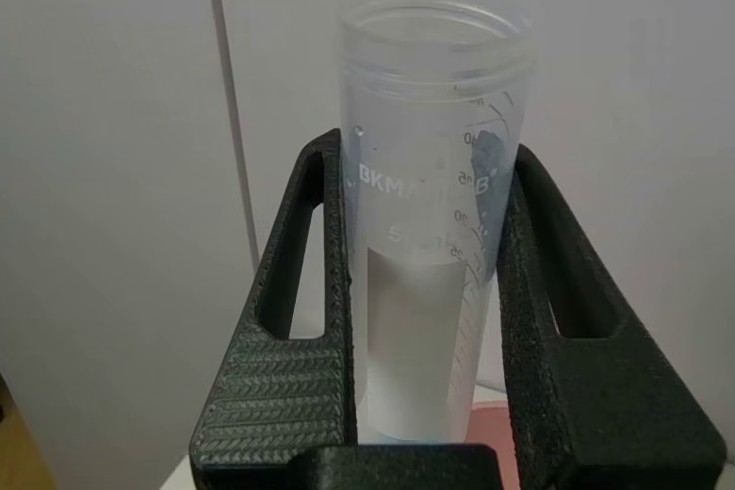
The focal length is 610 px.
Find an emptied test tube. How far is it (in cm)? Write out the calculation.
Location: (423, 196)
Edges: (346, 208), (504, 208)
Size in pixels = 504 - 346 = 158 px
Physical size ≈ 2.8 cm
Distance = focal length * physical size / size in pixels = 610 * 2.8 / 158 = 10.8 cm
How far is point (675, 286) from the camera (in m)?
0.256
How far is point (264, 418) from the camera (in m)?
0.069
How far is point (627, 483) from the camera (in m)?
0.064
